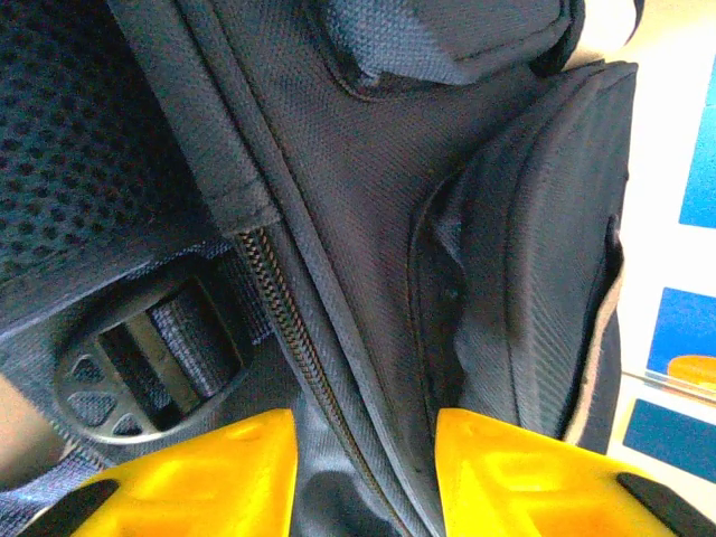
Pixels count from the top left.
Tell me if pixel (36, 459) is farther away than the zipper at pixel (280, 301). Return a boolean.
true
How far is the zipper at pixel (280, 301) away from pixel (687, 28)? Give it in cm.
48.4
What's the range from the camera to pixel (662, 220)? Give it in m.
0.551
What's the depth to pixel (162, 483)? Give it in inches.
2.6
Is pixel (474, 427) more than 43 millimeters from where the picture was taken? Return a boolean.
true
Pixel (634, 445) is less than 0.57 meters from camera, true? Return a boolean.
false
